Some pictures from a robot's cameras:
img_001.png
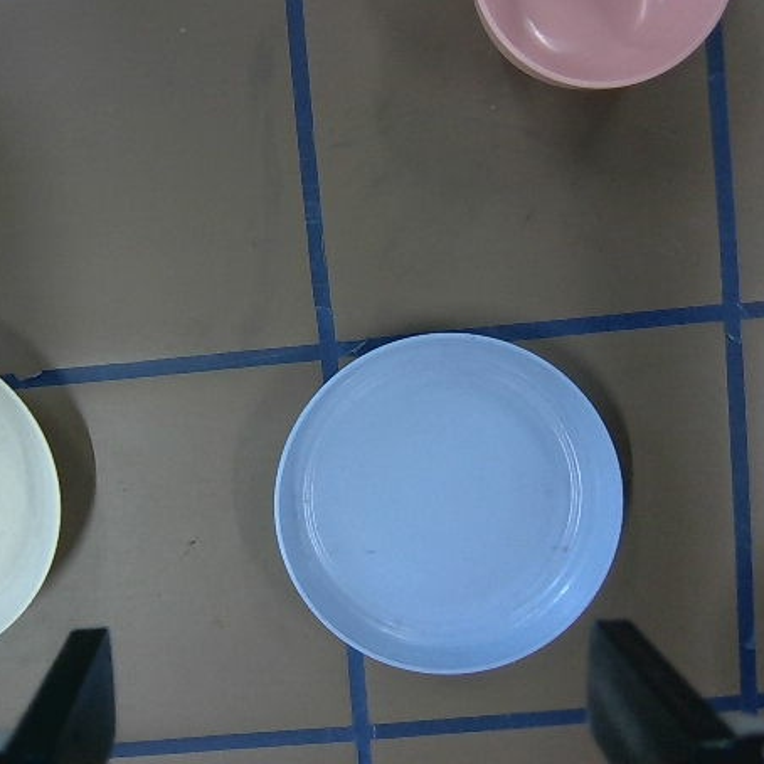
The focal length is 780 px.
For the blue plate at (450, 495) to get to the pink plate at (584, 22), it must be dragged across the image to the right.
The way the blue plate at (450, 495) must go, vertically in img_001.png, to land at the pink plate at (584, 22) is up.
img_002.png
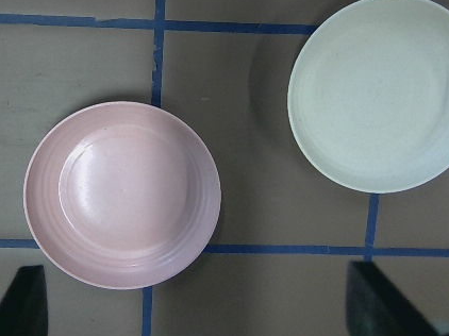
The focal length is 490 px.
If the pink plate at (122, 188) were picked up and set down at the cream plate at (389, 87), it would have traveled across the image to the right.
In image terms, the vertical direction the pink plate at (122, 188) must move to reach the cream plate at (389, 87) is up.
